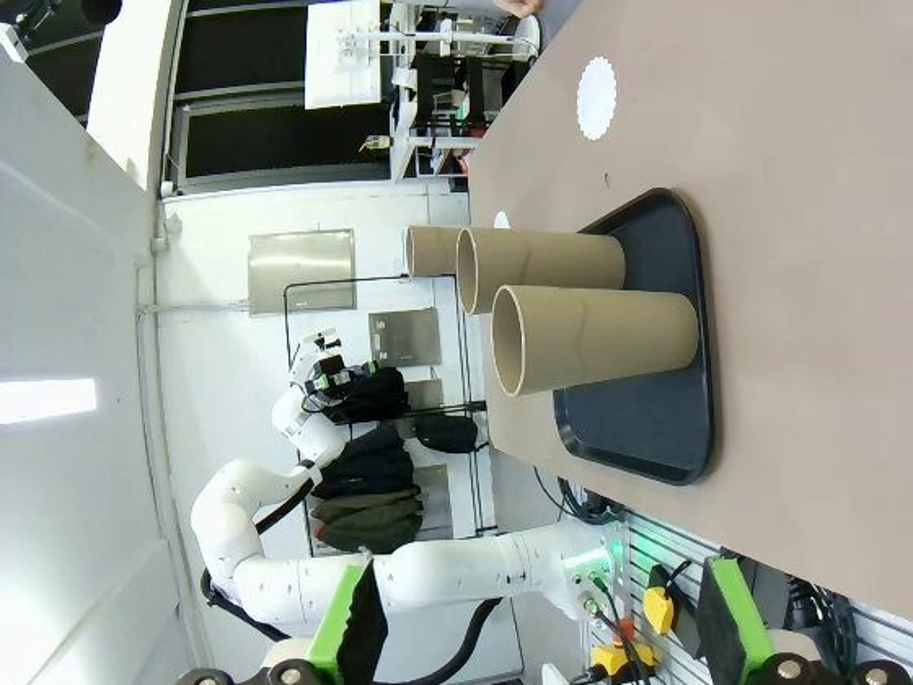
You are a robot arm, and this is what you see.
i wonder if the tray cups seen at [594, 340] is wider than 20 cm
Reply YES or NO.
NO

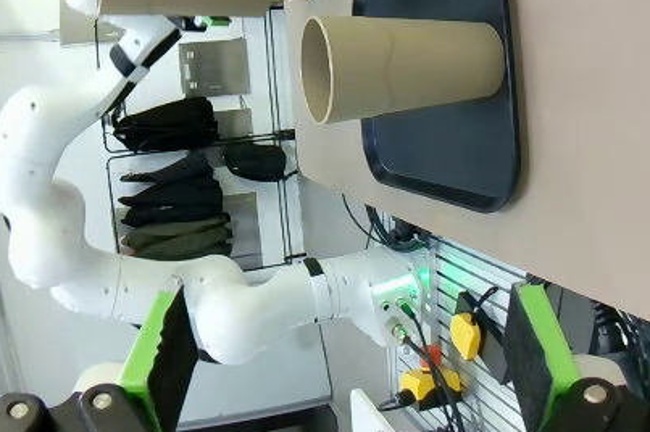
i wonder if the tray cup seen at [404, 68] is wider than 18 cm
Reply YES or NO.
NO

